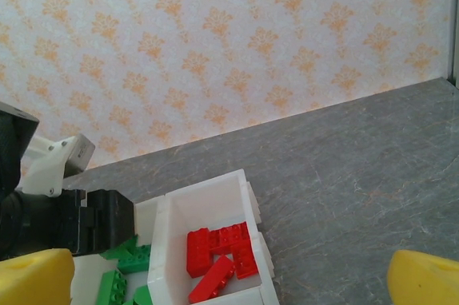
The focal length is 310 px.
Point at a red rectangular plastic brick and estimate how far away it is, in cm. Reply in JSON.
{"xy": [209, 287], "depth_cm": 36.0}
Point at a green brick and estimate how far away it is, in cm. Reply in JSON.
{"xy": [113, 285], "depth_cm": 41.0}
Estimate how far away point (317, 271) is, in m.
0.368
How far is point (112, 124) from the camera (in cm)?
73.5
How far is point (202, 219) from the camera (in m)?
0.471
